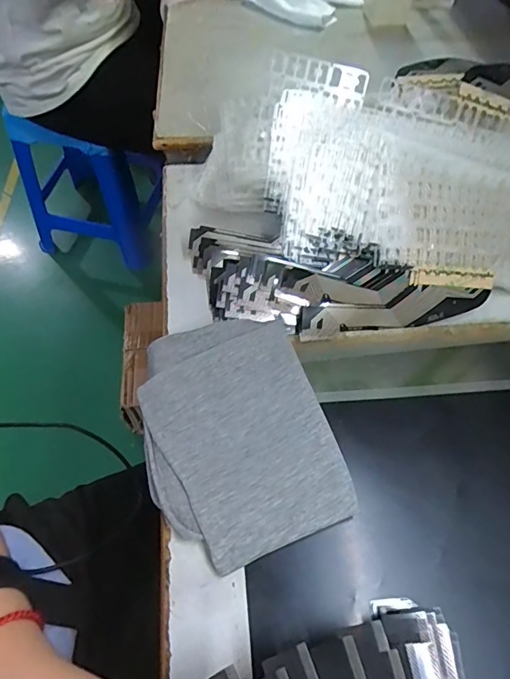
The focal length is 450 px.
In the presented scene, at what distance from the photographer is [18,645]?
22.3 cm

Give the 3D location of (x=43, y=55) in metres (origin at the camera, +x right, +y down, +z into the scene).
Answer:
(-0.401, -0.538, 0.856)

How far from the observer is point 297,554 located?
0.262 meters

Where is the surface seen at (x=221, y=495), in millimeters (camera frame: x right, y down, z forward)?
(-20, 92, 267)

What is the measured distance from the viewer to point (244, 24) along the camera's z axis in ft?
2.060

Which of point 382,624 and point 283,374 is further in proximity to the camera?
point 283,374

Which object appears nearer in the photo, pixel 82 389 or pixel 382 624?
pixel 382 624

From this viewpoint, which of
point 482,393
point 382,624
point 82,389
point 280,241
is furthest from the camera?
point 82,389

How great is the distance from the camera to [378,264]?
0.337 metres

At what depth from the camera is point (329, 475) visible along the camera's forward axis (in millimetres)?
274

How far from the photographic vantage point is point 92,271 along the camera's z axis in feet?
4.764

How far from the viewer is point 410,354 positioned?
34.6 centimetres

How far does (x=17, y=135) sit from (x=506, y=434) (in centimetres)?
117.6

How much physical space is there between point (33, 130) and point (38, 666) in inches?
42.56

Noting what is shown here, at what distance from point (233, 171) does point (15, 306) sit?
47.62 inches

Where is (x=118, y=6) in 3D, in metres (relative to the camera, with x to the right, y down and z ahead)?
(-0.268, -0.655, 0.889)

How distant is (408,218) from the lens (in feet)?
1.091

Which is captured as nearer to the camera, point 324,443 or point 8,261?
point 324,443

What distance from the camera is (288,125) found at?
33.5 cm

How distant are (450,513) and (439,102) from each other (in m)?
0.296

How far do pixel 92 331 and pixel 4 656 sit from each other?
3.902 ft

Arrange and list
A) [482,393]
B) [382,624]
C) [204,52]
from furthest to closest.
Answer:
[204,52] > [482,393] > [382,624]

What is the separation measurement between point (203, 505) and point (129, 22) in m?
1.047
